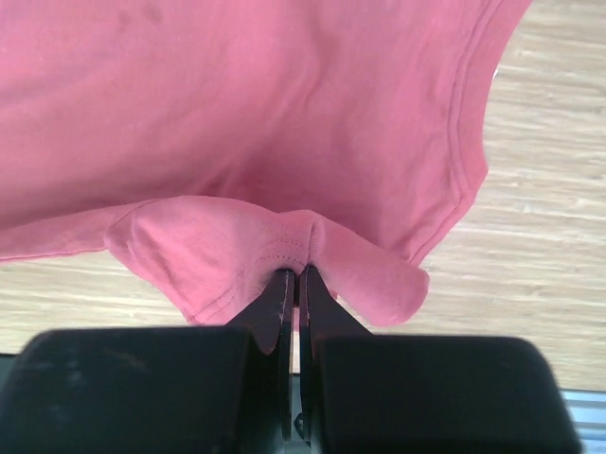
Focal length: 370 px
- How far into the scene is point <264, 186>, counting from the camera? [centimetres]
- around 29.9 centimetres
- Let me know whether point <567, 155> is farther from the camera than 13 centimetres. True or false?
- true
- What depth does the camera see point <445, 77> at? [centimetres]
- around 27.2 centimetres
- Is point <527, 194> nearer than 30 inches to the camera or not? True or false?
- true
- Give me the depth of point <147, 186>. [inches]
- around 11.6 inches
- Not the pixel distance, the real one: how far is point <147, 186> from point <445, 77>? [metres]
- around 0.244 metres
